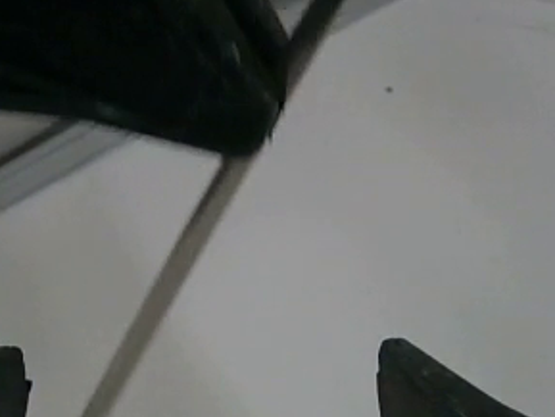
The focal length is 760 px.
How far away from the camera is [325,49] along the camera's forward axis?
0.605 meters

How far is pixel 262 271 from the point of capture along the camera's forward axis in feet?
1.619

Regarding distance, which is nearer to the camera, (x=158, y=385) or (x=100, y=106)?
(x=100, y=106)

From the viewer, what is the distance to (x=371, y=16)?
2.012 ft

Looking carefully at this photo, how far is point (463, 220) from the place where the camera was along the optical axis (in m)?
0.482

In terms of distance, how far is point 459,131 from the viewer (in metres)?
0.525

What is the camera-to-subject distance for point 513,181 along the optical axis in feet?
1.606

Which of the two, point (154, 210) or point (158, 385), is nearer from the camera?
point (158, 385)

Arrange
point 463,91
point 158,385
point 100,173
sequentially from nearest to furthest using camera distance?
point 158,385 < point 463,91 < point 100,173

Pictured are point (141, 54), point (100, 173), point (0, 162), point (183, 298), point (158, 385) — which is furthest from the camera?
point (0, 162)

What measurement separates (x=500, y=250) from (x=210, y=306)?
182mm

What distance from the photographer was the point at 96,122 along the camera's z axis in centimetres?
11.6

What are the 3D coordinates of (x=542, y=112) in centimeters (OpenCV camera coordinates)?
(17.4, -6.3, 51.7)

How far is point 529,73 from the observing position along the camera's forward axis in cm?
54.0

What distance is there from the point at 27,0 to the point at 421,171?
1.405 ft

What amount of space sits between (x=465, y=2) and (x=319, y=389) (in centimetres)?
32.8

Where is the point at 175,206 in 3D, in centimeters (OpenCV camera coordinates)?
(-7.4, -0.1, 54.4)

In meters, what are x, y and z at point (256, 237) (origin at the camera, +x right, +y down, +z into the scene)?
(-0.015, 0.020, 0.511)

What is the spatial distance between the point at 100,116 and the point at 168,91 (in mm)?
12

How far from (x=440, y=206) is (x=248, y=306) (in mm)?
138

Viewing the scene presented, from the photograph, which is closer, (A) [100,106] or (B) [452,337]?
(A) [100,106]

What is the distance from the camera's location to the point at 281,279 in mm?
486

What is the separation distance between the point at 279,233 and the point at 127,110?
39.8 cm
